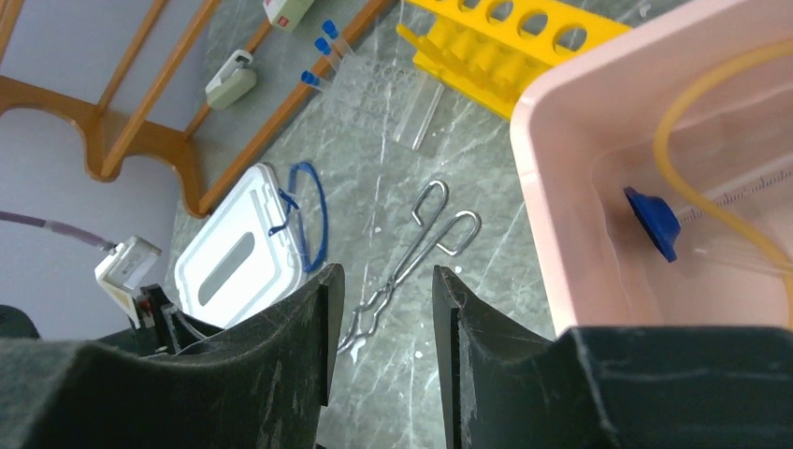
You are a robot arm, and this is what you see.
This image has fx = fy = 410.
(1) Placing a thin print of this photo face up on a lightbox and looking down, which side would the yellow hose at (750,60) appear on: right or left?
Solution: right
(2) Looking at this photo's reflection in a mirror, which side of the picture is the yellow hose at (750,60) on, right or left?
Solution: left
